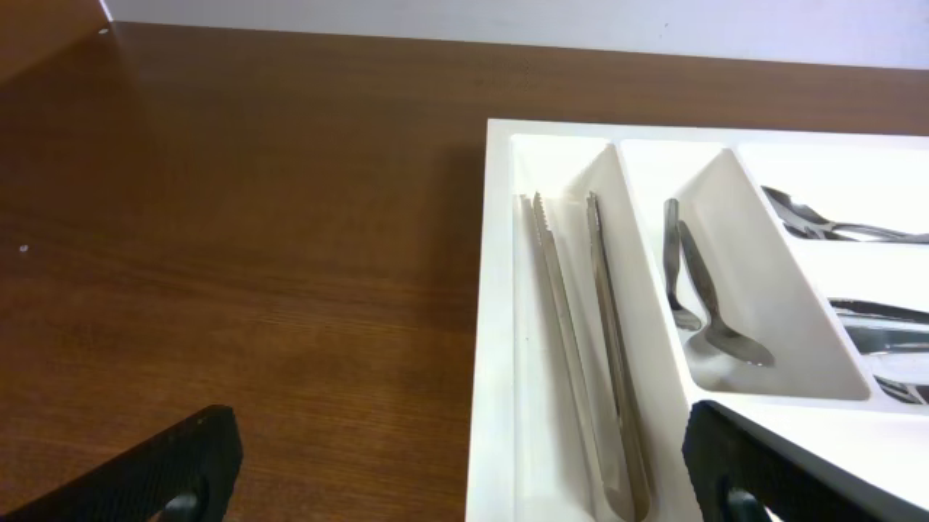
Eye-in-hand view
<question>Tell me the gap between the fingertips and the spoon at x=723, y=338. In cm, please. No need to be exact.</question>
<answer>23 centimetres</answer>
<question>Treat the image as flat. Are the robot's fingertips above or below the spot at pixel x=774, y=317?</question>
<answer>below</answer>
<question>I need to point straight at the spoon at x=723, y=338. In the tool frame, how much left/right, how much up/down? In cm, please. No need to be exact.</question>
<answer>15 centimetres to the right; 8 centimetres down</answer>
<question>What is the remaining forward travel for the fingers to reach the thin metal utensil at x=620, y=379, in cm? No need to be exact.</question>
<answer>13 centimetres</answer>
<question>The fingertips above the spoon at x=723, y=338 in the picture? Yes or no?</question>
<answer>no</answer>
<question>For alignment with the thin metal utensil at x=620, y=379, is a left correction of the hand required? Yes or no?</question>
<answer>no</answer>
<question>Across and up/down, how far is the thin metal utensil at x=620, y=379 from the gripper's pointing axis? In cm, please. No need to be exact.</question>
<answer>8 centimetres to the right; 10 centimetres down</answer>
